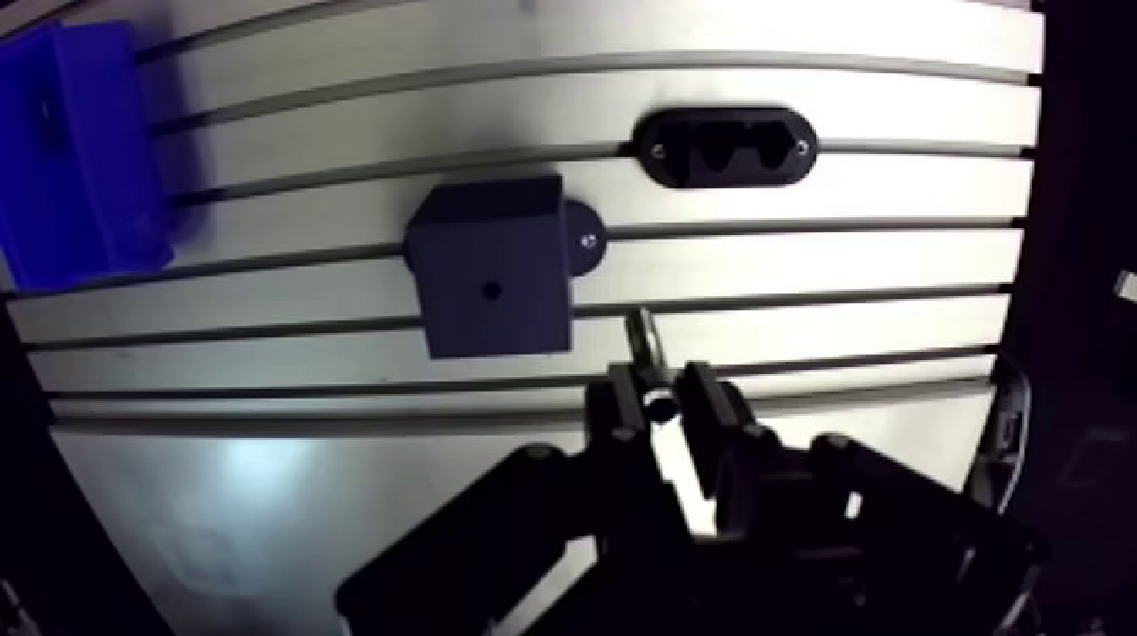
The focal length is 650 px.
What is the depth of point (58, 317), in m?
0.42
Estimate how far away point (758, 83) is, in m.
0.33
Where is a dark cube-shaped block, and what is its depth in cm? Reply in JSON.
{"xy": [488, 254], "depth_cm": 30.9}
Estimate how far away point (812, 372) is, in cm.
41.7
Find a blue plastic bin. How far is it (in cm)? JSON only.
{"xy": [53, 244], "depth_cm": 34.7}
